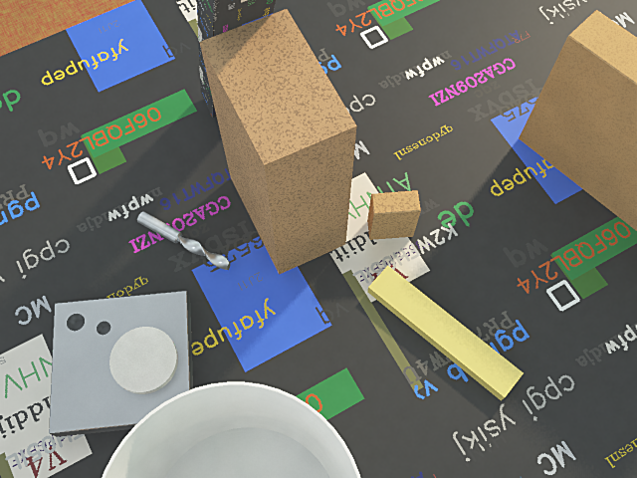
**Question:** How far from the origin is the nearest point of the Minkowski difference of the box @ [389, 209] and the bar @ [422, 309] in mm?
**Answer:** 28mm

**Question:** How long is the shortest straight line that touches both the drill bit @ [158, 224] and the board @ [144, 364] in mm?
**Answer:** 32mm

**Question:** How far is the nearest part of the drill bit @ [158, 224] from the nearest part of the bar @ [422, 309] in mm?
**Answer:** 112mm

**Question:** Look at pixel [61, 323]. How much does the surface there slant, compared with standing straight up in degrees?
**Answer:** 89 deg

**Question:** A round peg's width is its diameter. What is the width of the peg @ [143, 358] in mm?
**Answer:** 49mm

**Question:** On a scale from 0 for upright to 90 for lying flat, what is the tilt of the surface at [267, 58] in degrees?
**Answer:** 90 deg

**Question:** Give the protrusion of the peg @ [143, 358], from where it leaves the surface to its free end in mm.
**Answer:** 7mm

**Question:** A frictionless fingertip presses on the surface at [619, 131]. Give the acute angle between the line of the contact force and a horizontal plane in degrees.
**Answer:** 0 deg

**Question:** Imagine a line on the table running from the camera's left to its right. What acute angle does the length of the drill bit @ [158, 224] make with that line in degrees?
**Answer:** 30 deg

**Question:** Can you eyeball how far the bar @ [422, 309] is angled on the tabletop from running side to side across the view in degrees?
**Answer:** 41 deg

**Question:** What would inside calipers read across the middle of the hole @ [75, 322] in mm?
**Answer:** 14mm

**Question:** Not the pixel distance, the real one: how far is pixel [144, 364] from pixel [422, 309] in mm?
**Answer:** 213mm

